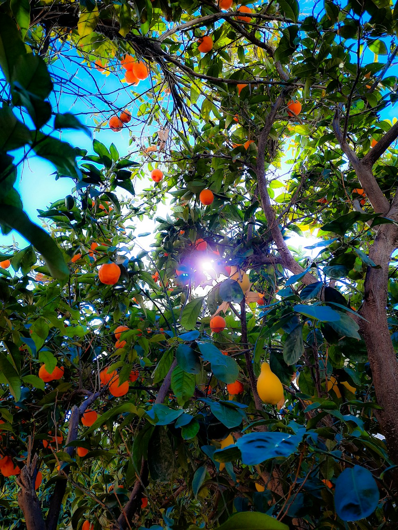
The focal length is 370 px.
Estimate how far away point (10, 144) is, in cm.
41.6
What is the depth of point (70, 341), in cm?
145.3
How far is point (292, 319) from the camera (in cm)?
88.3
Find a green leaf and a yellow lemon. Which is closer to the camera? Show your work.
Green leaf: pixel (318, 313), depth ≈ 71.7 cm
Yellow lemon: pixel (269, 386), depth ≈ 95.1 cm
Compare the depths: 71.7 < 95.1
Closer: green leaf
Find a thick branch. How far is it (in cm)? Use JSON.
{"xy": [267, 200], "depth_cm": 131.0}
